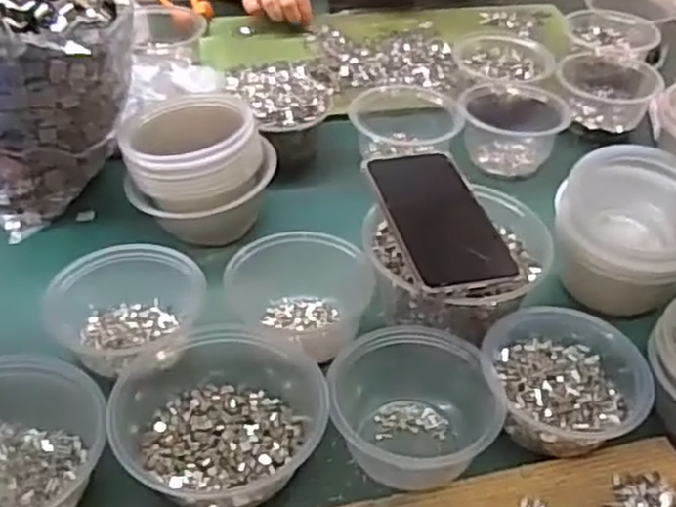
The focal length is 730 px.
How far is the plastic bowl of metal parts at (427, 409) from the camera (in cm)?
49.6
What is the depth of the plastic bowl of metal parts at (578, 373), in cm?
52.6
